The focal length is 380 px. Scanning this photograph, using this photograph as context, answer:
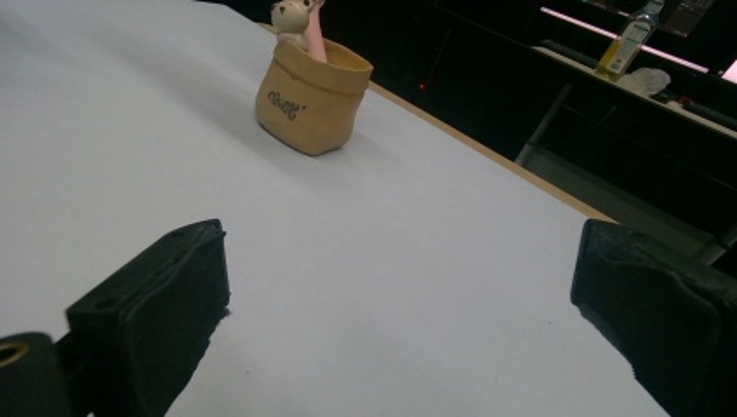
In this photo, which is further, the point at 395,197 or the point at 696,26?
the point at 696,26

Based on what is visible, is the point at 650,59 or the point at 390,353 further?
the point at 650,59

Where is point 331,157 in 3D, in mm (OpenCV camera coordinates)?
(-31, -44, 325)

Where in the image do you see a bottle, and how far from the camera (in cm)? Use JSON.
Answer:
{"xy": [624, 47], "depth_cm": 107.1}

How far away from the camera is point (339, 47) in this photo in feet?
1.080

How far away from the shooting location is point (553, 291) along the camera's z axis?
0.273 metres

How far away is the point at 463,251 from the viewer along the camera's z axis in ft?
0.904

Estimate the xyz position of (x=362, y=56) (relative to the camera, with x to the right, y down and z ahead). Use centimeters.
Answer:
(-2.3, -65.3, 162.3)

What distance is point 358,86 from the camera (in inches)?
11.61

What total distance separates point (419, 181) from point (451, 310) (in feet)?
0.488

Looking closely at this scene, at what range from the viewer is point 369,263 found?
0.760 ft

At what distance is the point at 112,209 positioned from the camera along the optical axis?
7.86 inches

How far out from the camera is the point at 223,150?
0.278 meters

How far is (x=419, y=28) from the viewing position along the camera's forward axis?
158.8 cm

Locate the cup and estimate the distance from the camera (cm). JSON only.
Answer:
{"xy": [312, 96], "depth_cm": 28.5}

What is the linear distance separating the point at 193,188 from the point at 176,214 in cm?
2.7

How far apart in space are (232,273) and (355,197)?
0.393 ft

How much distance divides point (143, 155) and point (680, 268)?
0.893ft
